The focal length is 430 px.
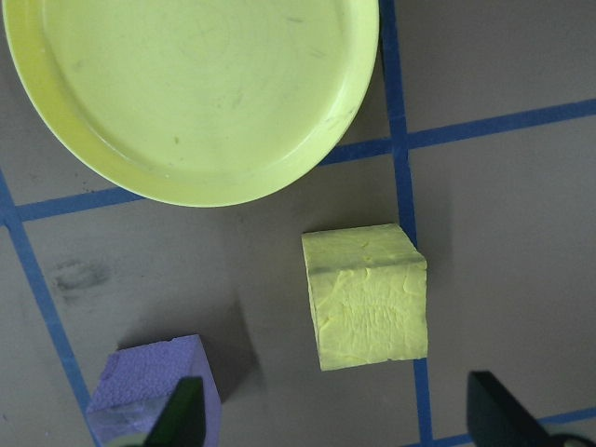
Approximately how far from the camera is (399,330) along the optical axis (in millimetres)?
231

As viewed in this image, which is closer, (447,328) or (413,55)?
(413,55)

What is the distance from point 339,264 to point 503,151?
0.130 meters

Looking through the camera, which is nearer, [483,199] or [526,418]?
[526,418]

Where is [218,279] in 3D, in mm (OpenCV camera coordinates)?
(-54, 37, 280)

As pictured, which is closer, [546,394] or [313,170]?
[313,170]

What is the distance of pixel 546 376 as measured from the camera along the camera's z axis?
323 mm

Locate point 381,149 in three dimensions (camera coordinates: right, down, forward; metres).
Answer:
(0.048, -0.045, 0.261)

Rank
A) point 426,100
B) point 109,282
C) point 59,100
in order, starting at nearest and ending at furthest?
point 59,100
point 426,100
point 109,282

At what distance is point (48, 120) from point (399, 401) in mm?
293

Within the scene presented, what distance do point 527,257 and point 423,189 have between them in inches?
3.56

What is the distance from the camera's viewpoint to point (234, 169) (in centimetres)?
25.2

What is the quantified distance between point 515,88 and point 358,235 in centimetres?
12.7

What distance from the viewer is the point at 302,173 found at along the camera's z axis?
24.3 cm

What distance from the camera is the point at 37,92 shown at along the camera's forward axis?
0.221 meters

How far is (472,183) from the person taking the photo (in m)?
0.272

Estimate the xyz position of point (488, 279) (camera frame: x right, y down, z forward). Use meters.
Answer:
(0.127, 0.039, 0.294)

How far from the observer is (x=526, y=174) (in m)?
0.272

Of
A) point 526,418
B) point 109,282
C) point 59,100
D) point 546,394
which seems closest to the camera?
point 526,418

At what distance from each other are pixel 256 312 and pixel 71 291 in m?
0.119

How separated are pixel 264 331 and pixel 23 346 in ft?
0.525

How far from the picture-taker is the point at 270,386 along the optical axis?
0.308 meters

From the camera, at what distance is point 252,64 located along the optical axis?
0.782 feet
